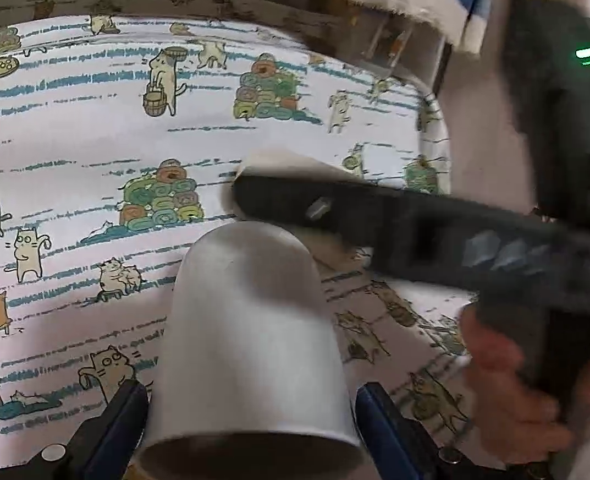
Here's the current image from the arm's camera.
**Question:** Give the depth of point (374,201) relative to the camera.
**Answer:** 0.075 m

**Question:** Find a grey-white cup and give the pixel. Don't guess: give 'none' if it isn't shown.
**Answer:** (251,352)

**Question:** distance camera point (188,245)
**Answer:** 0.256 m

